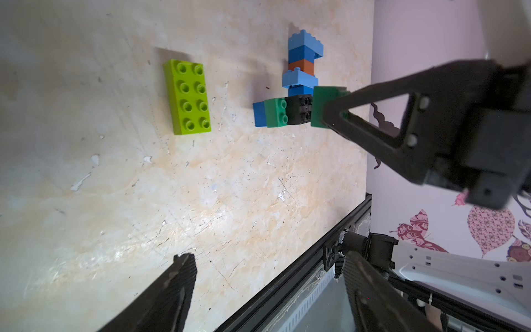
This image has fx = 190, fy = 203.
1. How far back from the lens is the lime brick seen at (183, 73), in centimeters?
~16.7 centimeters
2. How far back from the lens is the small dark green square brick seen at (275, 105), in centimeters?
~21.4 centimeters
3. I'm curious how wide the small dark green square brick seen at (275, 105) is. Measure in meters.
~0.024 meters
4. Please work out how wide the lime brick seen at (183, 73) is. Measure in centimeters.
~3.6 centimeters
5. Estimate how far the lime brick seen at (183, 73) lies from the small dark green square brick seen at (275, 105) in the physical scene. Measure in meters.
~0.098 meters
